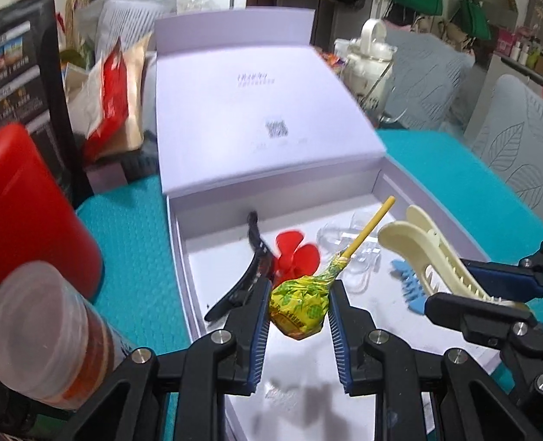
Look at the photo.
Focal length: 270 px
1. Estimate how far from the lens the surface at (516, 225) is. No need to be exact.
I'd say 26 centimeters.
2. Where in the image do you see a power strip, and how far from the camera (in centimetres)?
No power strip in view, so I can't say.
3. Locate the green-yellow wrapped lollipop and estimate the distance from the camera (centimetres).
(298, 305), 10 centimeters
